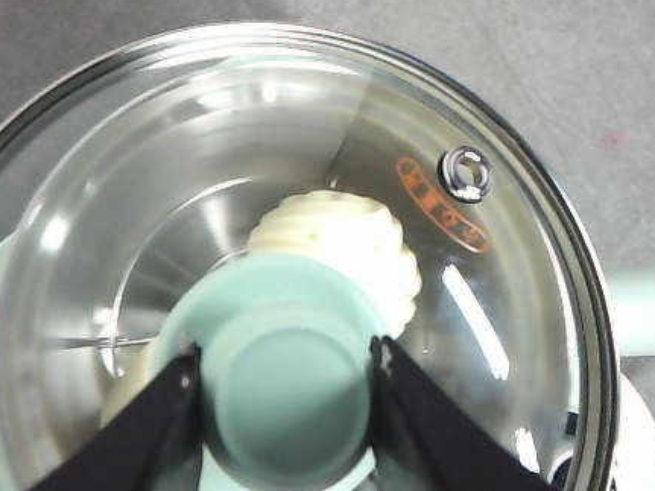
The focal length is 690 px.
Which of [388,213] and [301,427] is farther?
[388,213]

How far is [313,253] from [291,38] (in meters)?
0.05

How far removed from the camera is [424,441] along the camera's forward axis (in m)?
0.09

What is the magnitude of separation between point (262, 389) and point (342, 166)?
82mm

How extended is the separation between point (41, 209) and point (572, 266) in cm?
12.3

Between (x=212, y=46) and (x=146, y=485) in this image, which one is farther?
(x=212, y=46)

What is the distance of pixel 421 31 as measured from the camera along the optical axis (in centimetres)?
35.3

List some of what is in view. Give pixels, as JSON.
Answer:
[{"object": "pleated bun", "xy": [341, 251]}]

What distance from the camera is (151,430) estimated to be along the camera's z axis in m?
0.09

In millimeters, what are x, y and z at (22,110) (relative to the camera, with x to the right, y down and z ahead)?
(-68, -30, 148)

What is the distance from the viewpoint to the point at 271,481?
10.4 centimetres

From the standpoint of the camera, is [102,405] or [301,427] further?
[102,405]

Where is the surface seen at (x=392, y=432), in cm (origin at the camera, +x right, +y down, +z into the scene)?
(0.9, 2.7, 10.3)

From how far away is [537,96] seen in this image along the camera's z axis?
1.187 feet

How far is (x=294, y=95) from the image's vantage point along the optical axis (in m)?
0.17

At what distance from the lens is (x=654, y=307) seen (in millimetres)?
232

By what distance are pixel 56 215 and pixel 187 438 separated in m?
0.08

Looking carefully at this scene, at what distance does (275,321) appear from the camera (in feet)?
0.36
